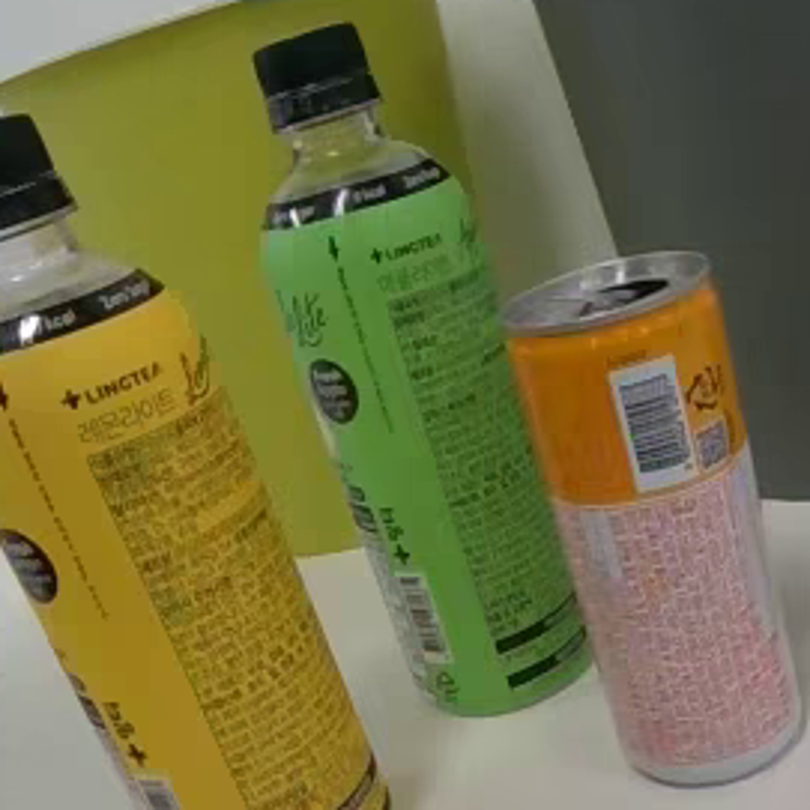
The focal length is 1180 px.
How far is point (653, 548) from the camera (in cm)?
28.4
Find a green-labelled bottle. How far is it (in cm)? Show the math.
Location: (384, 294)
Opposite edges: (300, 38), (522, 704)
Size in pixels = √((522 - 300)² + (704 - 38)²) = 702 px
Physical size ≈ 20.3 cm
Depth = focal length · physical size / size in pixels = 1180 · 20.3 / 702 = 34.1 cm
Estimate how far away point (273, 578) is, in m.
0.285
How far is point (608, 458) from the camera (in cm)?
27.5
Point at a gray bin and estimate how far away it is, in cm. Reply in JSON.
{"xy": [808, 55], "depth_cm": 36.5}
